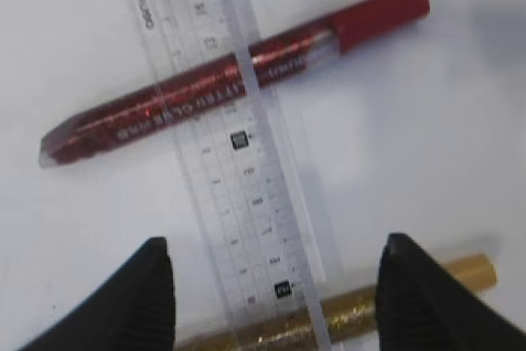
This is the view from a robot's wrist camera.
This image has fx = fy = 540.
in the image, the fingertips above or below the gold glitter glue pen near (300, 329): above
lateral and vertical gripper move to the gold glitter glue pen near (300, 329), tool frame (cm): right 0.9 / down 6.4
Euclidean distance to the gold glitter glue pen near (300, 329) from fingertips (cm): 7.7
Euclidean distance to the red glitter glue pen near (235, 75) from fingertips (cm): 6.5
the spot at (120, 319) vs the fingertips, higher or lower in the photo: lower
